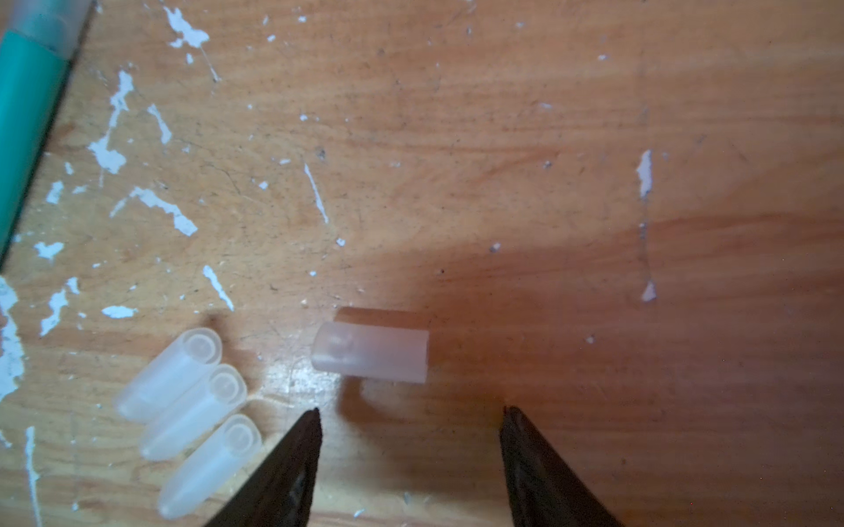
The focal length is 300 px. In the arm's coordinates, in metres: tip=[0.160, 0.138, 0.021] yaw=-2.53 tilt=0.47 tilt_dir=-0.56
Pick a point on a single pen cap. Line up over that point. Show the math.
Single pen cap: pixel (370, 351)
Spot straight below the gripper: (413, 409)
Offset right in the picture ≈ -0.014 m
Offset up in the picture ≈ 0.021 m
Picture right, in the arm's axes = (cos(yaw), sin(yaw)) = (cos(-2.53), sin(-2.53)) = (-0.819, -0.574)
Picture up, in the arm's axes = (-sin(yaw), cos(yaw)) = (0.574, -0.819)
Move = offset right × picture right + offset up × picture up = -0.014 × (-0.819, -0.574) + 0.021 × (0.574, -0.819) = (0.024, -0.009) m
Goal = tip + move = (0.160, 0.138) + (0.024, -0.009) = (0.184, 0.129) m
Distance to move = √(0.024² + (-0.009)²) = 0.026 m
Lined up to begin with (within 0.02 m)? 0.026 ≥ 0.02, so no
